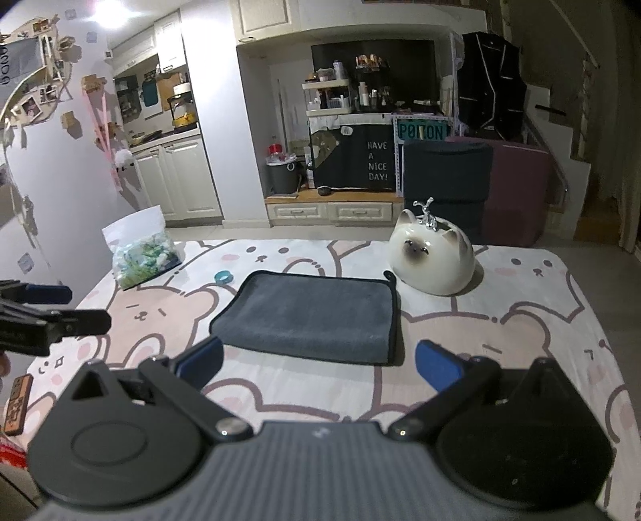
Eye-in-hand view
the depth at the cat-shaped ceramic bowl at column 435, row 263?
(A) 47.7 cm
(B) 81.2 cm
A

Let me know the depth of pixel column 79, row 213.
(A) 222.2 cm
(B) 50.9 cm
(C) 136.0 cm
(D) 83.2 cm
D

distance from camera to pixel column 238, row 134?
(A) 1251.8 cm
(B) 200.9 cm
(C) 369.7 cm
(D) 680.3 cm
B

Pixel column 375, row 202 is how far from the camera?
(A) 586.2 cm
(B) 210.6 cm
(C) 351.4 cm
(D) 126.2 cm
B

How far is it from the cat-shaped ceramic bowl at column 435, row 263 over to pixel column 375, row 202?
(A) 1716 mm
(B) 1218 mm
A

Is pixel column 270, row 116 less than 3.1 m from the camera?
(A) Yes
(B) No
A

